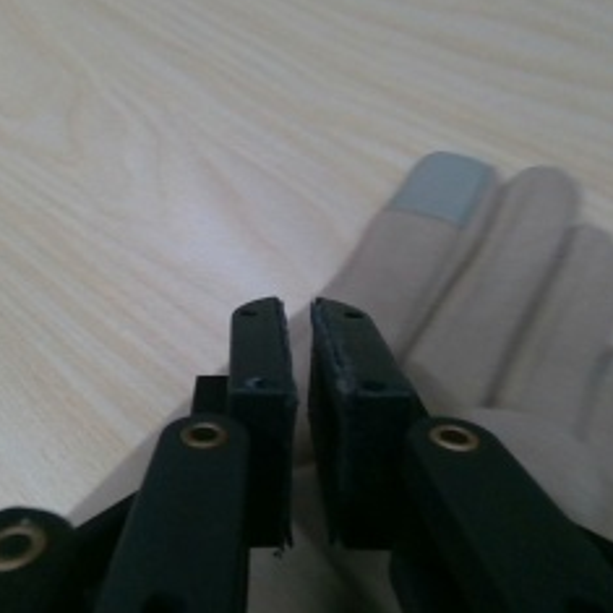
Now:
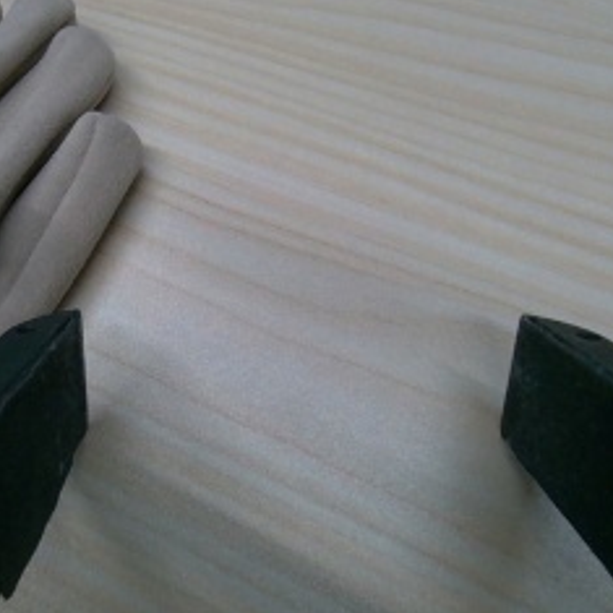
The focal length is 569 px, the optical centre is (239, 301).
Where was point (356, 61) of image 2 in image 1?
out of view
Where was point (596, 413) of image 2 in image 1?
on the gripper
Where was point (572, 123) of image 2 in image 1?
out of view
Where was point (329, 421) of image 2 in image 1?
out of view
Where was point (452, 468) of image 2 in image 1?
out of view
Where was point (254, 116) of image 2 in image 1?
out of view
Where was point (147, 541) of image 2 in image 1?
out of view
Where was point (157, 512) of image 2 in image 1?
out of view
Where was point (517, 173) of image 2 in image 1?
out of view
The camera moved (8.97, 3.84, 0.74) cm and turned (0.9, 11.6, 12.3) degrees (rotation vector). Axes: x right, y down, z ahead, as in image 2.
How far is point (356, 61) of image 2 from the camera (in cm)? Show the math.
Same point in image 1: out of view, so can't triangulate
Depth ≈ 15.5 cm
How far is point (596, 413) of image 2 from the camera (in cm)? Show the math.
Same point in image 1: it moves with the camera, so can't triangulate
Depth ≈ 7.0 cm
